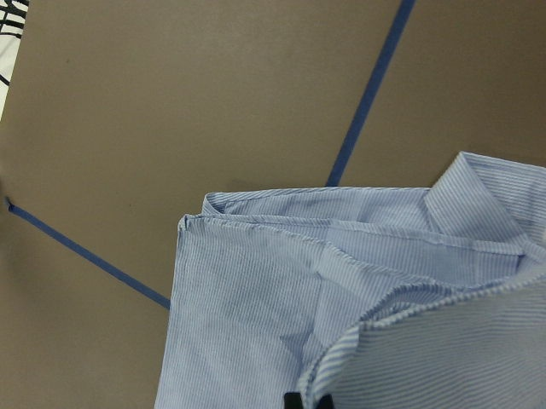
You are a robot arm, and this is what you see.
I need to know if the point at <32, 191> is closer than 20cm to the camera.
Nope.
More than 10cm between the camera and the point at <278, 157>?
Yep.
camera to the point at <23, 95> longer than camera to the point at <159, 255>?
Yep.
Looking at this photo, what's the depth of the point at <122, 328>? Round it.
About 42cm.
